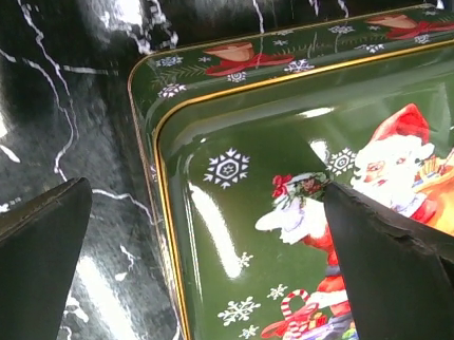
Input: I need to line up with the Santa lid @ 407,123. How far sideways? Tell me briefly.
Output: Close to 7.3 centimeters to the right.
